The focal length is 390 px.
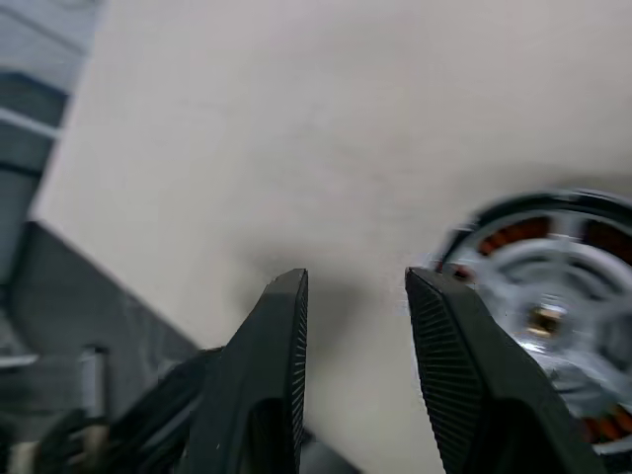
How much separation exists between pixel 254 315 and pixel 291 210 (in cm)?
17.7

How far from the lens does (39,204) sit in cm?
54.7

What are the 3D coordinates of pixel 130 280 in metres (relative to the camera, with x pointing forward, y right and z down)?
(0.363, -0.169, 0.039)

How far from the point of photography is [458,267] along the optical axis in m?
0.147

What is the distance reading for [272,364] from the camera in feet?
0.204

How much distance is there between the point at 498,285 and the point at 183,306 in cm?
23.7

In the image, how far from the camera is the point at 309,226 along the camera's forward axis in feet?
0.776

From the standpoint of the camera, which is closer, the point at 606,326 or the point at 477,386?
the point at 477,386

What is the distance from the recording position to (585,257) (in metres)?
0.123

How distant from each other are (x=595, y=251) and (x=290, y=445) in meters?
0.114

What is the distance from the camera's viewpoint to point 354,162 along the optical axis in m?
0.224

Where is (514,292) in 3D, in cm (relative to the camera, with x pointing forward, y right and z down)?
(13.4, 7.0, 1.9)

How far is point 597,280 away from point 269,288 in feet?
0.345

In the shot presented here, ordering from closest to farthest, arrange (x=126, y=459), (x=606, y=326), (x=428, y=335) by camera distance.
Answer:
(x=428, y=335), (x=606, y=326), (x=126, y=459)

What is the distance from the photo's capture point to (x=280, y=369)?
61mm

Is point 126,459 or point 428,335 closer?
point 428,335

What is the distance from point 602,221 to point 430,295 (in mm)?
80

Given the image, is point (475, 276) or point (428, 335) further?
point (475, 276)

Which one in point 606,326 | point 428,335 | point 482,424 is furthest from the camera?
point 606,326

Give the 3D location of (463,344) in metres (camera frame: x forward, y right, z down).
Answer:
(0.066, 0.025, 0.018)

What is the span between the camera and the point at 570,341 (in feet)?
0.405

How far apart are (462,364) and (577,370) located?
0.084 metres

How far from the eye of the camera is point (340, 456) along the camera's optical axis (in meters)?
0.192
